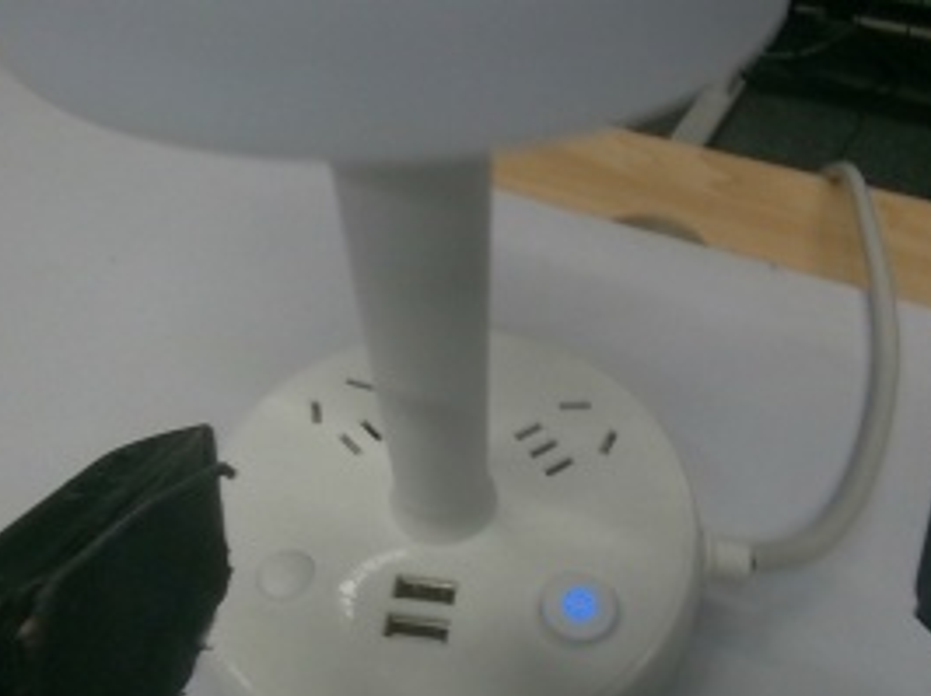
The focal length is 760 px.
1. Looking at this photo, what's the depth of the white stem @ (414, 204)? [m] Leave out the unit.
0.105
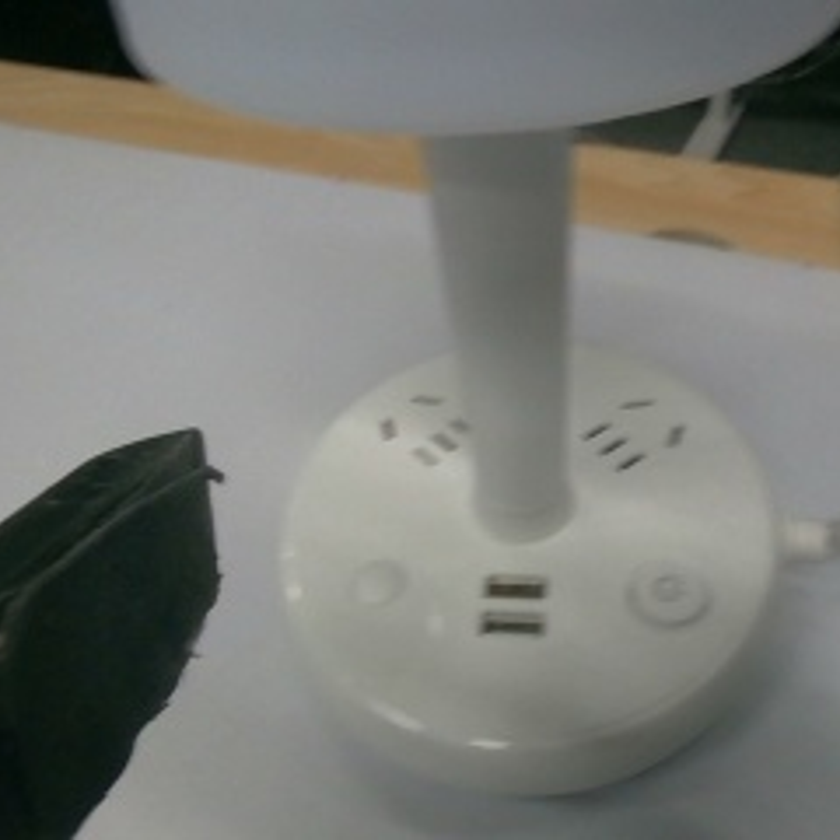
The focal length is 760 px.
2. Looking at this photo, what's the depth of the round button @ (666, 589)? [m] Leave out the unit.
0.161
